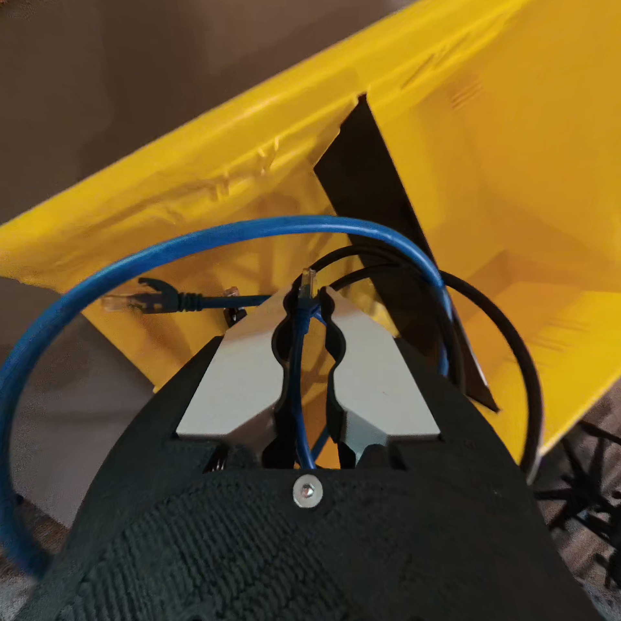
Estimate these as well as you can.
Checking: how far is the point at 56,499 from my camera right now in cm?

roughly 17.0 centimetres

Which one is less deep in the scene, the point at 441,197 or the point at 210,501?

the point at 210,501

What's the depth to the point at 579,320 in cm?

roughly 19.2 centimetres

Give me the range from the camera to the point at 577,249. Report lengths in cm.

roughly 19.8 centimetres

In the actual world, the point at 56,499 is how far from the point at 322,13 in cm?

roughly 36.1 centimetres

